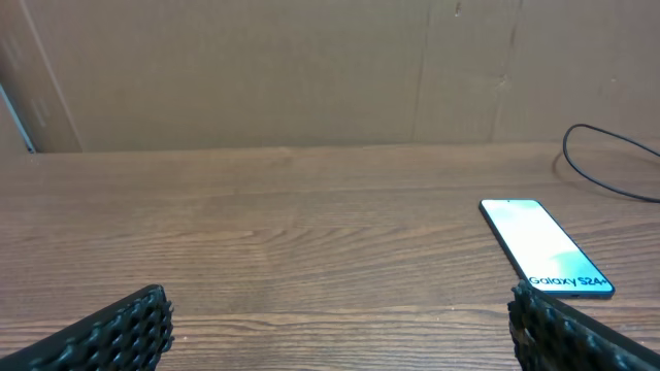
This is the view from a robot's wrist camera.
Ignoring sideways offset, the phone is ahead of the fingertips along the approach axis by 7.6 in.
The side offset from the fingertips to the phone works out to 8.6 in to the right.
